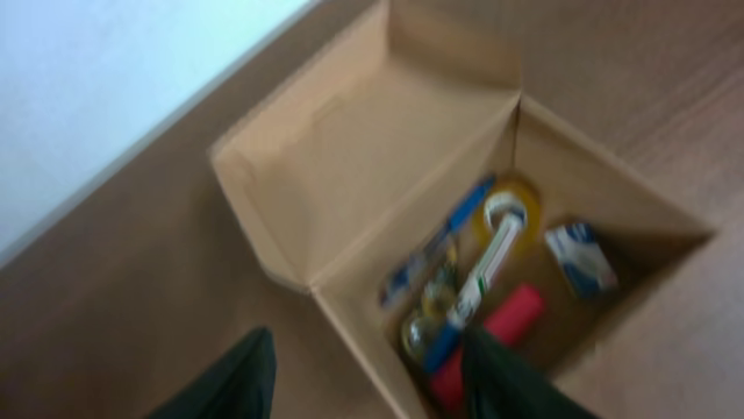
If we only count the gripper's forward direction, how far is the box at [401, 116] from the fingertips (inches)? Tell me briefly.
8.5 inches along the approach axis.
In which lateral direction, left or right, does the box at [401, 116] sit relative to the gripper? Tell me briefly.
Right, judging by the image.
